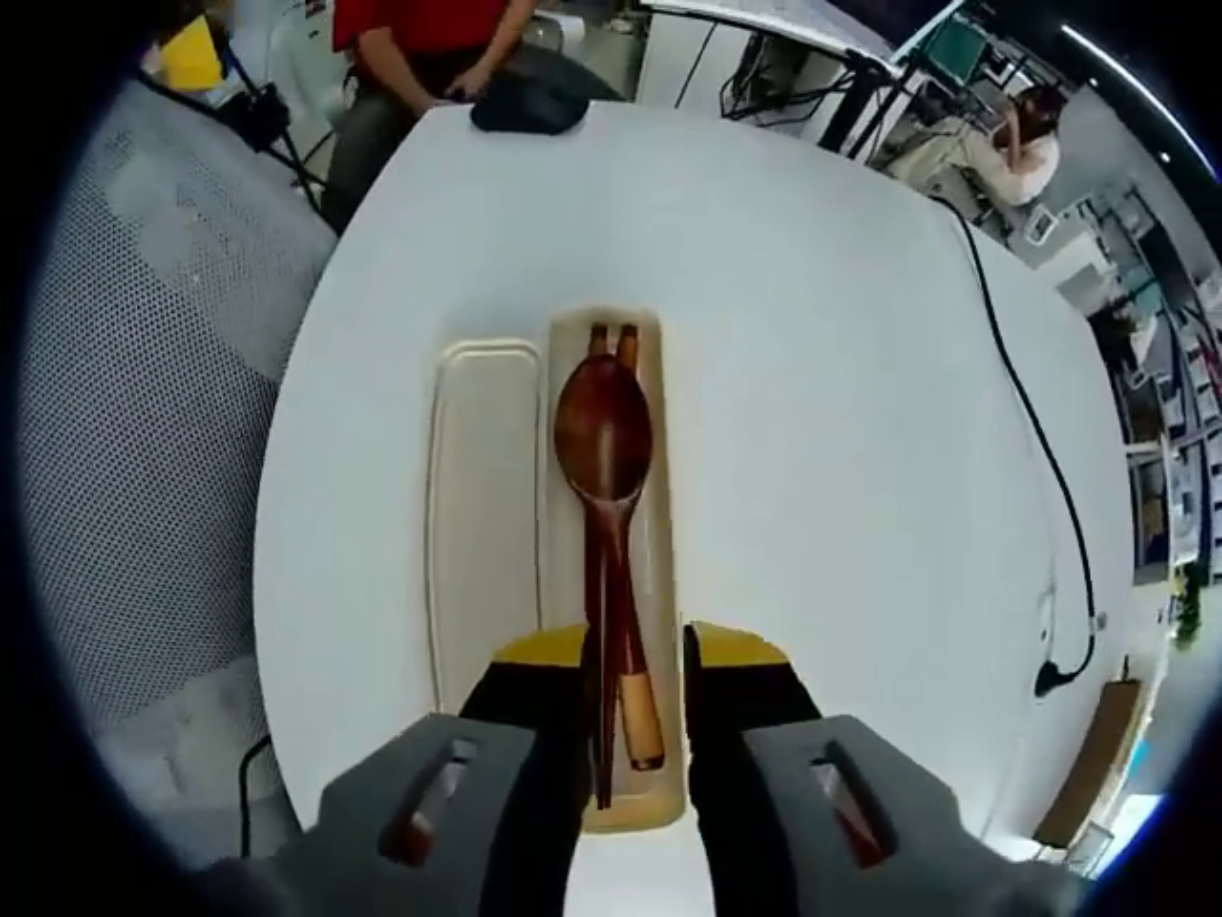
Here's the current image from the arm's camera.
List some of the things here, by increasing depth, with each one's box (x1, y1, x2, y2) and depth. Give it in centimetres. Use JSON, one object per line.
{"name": "brown wooden spoon", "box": [554, 355, 653, 808], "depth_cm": 15.7}
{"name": "brown wooden chopstick", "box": [584, 323, 615, 808], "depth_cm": 16.0}
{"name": "beige case lid", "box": [426, 340, 542, 713], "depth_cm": 16.1}

